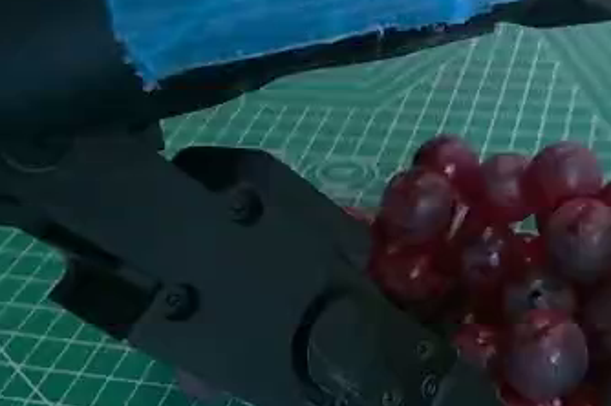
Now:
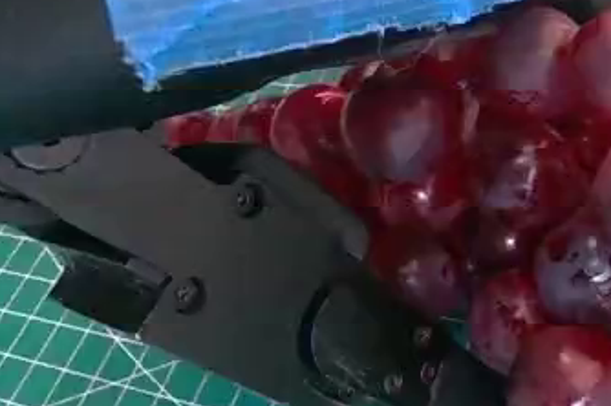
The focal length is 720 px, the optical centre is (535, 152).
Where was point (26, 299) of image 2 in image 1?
out of view
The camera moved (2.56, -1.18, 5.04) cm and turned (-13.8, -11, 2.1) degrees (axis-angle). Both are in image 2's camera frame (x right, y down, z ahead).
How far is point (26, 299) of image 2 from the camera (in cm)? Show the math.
In image 1: out of view, so can't triangulate
Estimated depth ≈ 18.0 cm
